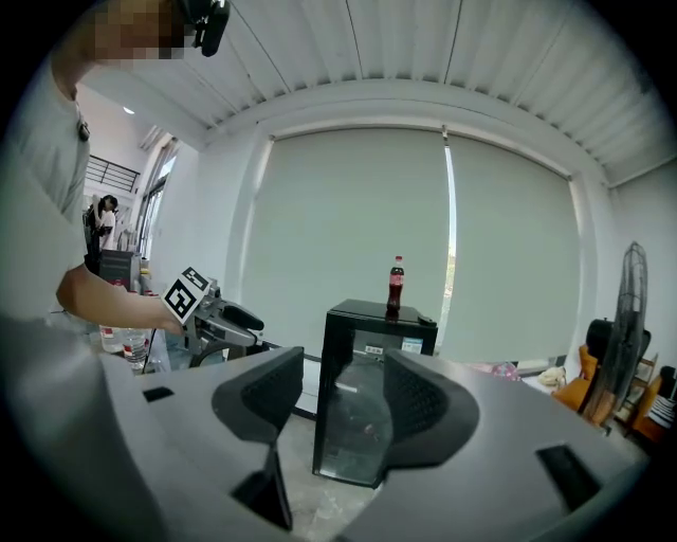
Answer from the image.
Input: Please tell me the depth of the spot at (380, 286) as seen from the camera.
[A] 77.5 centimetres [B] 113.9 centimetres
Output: B
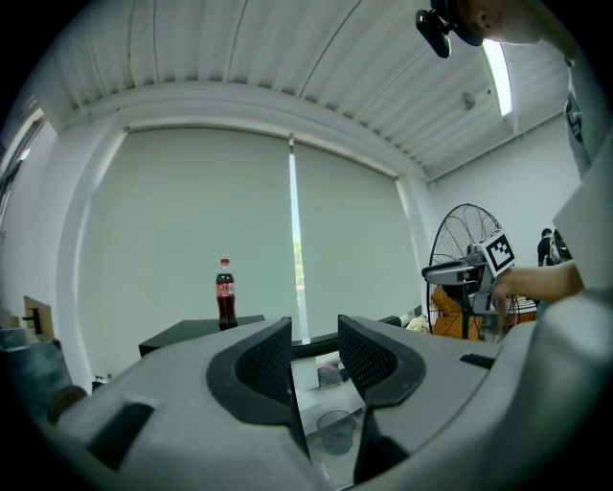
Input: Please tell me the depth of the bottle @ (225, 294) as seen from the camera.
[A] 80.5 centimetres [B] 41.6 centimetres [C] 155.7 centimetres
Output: B
